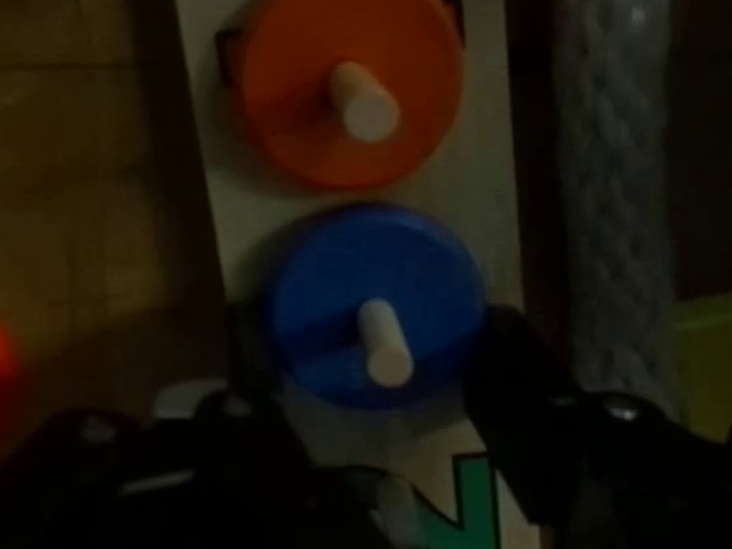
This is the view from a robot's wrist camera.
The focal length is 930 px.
[request] Guess how far the blue disc near <332, 268> is from the lens. Give it in inches. Reply in plain English.
[reply] About 6.1in from the camera.
[request] Checking: how far is the wooden peg board near <486, 177> from my camera right now (inches)? Reply in plain English.
[reply] Close to 6.4in.
[request] How far apart are the blue disc near <332, 268> and the spot at pixel <507, 279> in real space, point to point (inches)? Reply in plain English.
[reply] That's roughly 1.3in.
[request] What's the length of the vector from the spot at pixel <723, 288> to the wooden peg board near <486, 177> (inches)? Reply in plain English.
[reply] It comes to 2.3in.
[request] Work out which of the spot at pixel <282, 126> and the spot at pixel <507, 279> is closer to the camera. Reply in plain English.
[reply] I'd say the spot at pixel <282, 126>.
[request] What's the z-distance of the spot at pixel <216, 116> from the camera (inches)? Reply in plain English.
[reply] It's roughly 6.0in from the lens.
[request] Report the depth value at the spot at pixel <723, 288>. Give it in inches. Reply in plain English.
[reply] Depth: 7.4in.
[request] Work out how far the spot at pixel <624, 33> is from the camera's viewpoint. Give it in inches. Reply in plain English.
[reply] Approximately 6.0in.
